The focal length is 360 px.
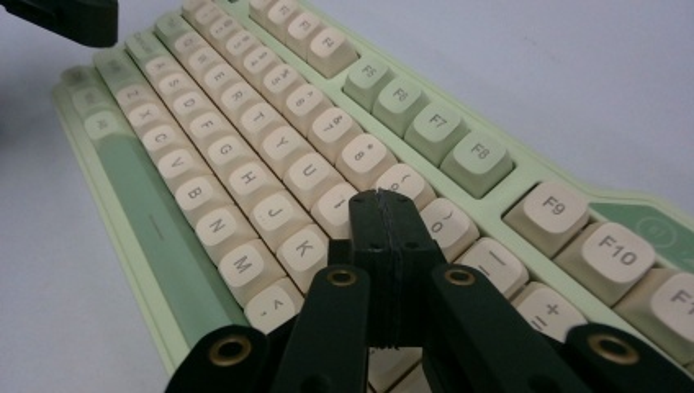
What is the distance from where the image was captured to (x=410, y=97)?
0.134 metres

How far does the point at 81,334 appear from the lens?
0.142 meters

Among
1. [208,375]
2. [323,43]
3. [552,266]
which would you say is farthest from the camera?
[323,43]

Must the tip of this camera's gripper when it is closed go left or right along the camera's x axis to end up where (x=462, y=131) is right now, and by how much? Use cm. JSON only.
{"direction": "right", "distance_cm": 3.2}

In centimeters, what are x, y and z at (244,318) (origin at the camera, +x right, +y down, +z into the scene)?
(-3.2, 3.9, 11.3)

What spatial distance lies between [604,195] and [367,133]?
0.083m

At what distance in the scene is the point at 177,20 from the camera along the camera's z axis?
0.653 feet

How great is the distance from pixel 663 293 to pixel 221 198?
0.448ft

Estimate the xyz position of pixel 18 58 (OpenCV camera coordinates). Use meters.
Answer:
(-0.239, -0.101, 0.258)

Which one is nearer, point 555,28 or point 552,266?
point 552,266

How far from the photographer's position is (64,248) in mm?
165

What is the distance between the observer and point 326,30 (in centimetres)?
16.3

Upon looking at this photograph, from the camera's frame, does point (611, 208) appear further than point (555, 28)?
No

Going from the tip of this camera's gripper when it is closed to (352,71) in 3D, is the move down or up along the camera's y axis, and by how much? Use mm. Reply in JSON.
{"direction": "up", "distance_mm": 59}

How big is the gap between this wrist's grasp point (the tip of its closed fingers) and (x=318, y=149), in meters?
0.043

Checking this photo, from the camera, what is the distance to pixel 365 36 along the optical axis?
0.220m

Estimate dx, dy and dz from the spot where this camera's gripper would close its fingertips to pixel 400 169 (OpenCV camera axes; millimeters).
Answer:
(10, -16, 10)

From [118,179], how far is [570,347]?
0.164 m

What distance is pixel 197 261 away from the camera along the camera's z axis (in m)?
0.122

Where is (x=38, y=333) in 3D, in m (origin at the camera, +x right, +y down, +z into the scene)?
(-0.126, 0.056, 0.145)

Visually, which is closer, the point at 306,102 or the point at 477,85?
the point at 306,102

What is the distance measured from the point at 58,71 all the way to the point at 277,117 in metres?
0.203

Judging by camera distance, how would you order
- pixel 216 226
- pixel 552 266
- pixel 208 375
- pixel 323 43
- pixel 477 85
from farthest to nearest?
pixel 477 85
pixel 323 43
pixel 216 226
pixel 552 266
pixel 208 375

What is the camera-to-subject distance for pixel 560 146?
160 mm

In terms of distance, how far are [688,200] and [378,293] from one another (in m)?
0.144

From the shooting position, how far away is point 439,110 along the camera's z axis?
12.9cm
